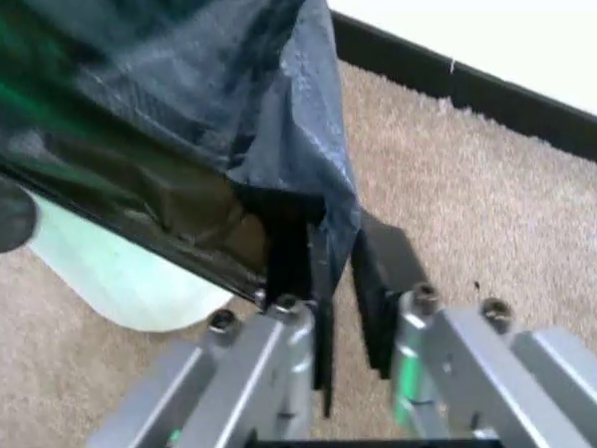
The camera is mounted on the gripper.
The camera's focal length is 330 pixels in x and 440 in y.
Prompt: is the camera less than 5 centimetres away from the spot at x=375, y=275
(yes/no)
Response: no

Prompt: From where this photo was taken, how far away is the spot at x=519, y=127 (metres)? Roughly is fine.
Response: 0.50 metres

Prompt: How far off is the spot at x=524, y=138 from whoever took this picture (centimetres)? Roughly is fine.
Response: 50 centimetres

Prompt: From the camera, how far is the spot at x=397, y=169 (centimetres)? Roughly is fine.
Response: 44 centimetres

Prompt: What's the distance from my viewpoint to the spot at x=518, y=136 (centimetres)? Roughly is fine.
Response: 50 centimetres

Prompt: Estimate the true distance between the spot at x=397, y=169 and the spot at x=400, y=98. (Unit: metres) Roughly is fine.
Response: 0.10 metres

